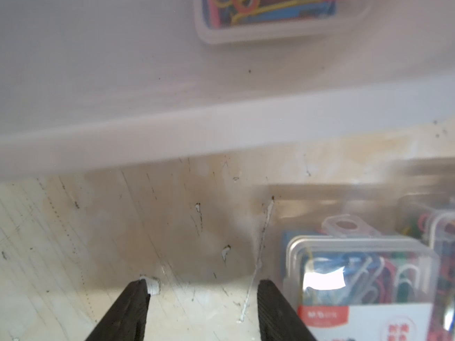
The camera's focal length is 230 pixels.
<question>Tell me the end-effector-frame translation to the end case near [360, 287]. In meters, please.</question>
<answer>0.057 meters to the right, then 0.016 meters up, then 0.008 meters back.</answer>
